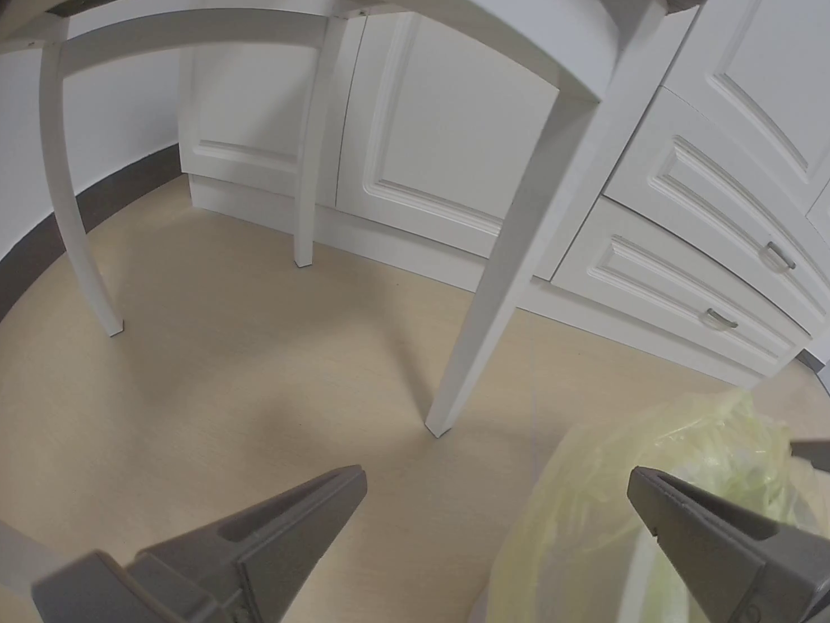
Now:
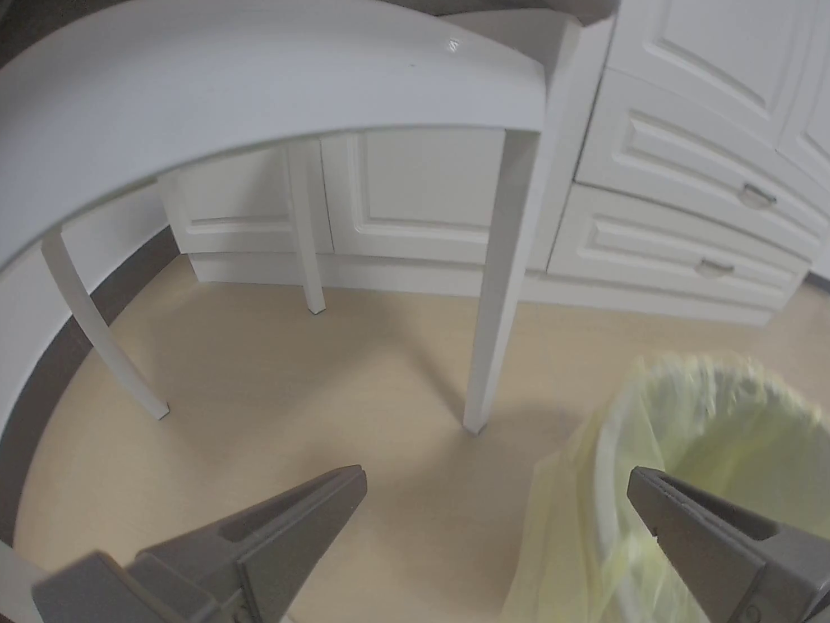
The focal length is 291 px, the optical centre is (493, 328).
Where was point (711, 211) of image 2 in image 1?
[730, 261]
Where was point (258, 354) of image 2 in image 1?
[228, 295]
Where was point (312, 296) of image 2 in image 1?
[301, 248]
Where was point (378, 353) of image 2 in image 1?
[353, 324]
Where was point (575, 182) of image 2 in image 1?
[603, 195]
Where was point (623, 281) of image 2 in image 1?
[625, 311]
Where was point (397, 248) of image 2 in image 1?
[401, 219]
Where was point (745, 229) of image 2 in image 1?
[758, 288]
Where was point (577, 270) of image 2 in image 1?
[582, 288]
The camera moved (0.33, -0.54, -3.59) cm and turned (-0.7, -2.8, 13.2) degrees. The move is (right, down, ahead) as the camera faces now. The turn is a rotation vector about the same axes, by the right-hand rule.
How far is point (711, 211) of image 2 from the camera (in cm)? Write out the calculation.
Same point in image 1: (730, 261)
Lens distortion: too large to triangulate
Depth ≈ 46.2 cm
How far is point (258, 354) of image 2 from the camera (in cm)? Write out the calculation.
Same point in image 1: (228, 295)
Lens distortion: too large to triangulate
Depth ≈ 40.3 cm
